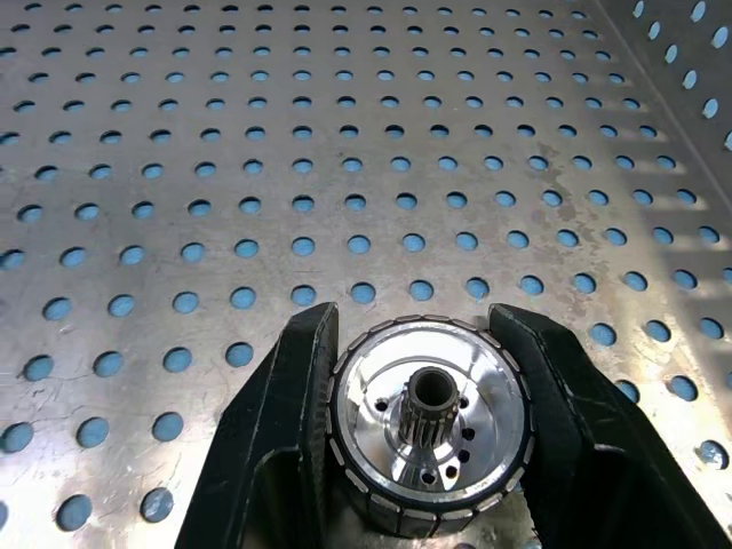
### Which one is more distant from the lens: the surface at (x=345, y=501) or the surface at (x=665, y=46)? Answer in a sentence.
Of the two, the surface at (x=345, y=501) and the surface at (x=665, y=46), the farther is the surface at (x=665, y=46).

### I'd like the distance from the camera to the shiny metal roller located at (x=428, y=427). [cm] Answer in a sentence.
Along the camera's viewing axis, the shiny metal roller located at (x=428, y=427) is 7.5 cm out.

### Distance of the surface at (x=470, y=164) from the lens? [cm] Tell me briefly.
The surface at (x=470, y=164) sits 15.4 cm from the camera.

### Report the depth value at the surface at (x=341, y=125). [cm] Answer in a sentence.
The surface at (x=341, y=125) lies at roughly 16.0 cm from the camera.

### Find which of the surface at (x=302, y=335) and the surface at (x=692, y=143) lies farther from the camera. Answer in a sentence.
Depth comparison of the surface at (x=302, y=335) and the surface at (x=692, y=143): the farther is the surface at (x=692, y=143).

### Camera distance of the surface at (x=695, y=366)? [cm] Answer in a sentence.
The surface at (x=695, y=366) appears at a camera distance of 12.0 cm.

